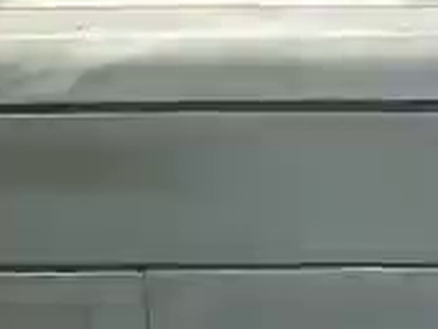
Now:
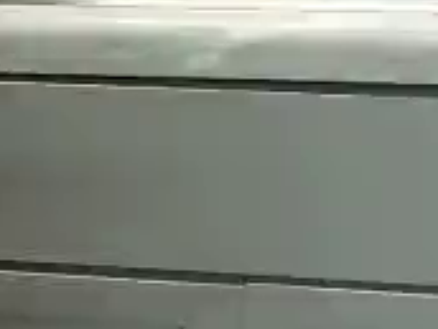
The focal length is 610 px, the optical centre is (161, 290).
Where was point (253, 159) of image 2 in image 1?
[136, 171]
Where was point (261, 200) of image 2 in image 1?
[152, 203]
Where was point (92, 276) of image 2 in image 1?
out of view
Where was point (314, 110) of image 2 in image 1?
[202, 129]
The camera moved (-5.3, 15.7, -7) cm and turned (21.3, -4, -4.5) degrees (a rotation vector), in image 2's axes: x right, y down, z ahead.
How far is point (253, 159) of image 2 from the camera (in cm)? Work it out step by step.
Same point in image 1: (136, 171)
Lens distortion: small
With the camera's turn undone = (136, 171) rotated by (-21.3, 4, 4.5) degrees = (179, 400)
Disparity in y = 400 - 159 = 241 px
Pixels from centre = 400 - 290 = 110 px
Depth = (focal length × move down - pixels from centre × move ahead) / disparity = (610 × 15.7 - 110 × (-7)) / 241 = (9577 - (-770)) / 241 = 10347 / 241 = 42.9 cm
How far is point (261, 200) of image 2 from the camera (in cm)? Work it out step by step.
Same point in image 1: (152, 203)
Lens distortion: small
With the camera's turn undone = (152, 203) rotated by (-21.3, 4, 4.5) degrees = (193, 434)
Disparity in y = 434 - 200 = 234 px
Pixels from centre = 434 - 290 = 144 px
Depth = (focal length × move down - pixels from centre × move ahead) / disparity = (610 × 15.7 - 144 × (-7)) / 234 = (9577 - (-1008)) / 234 = 10585 / 234 = 45.2 cm
